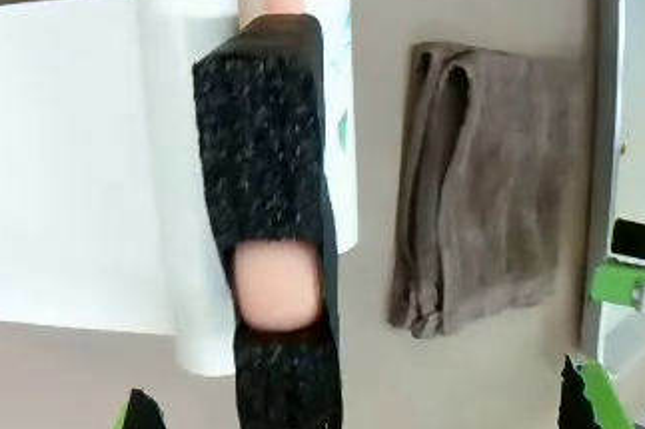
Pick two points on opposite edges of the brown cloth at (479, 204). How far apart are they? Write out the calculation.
True span ≈ 16.1 cm
Opposite edges: (469, 321), (493, 52)
Span in pixels = √((493 − 469)² + (321 − 52)²) = 270 px
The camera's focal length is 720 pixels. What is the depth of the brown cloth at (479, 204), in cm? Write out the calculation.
Distance = focal length × true span ÷ span in pixels = 720 × 16.1 ÷ 270 = 42.9 cm
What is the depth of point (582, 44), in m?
0.49
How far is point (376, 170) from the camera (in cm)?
36.1
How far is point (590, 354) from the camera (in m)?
0.58
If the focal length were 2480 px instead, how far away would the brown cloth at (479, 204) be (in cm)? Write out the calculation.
Distance = focal length × true span ÷ span in pixels = 2480 × 16.1 ÷ 270 = 147.9 cm
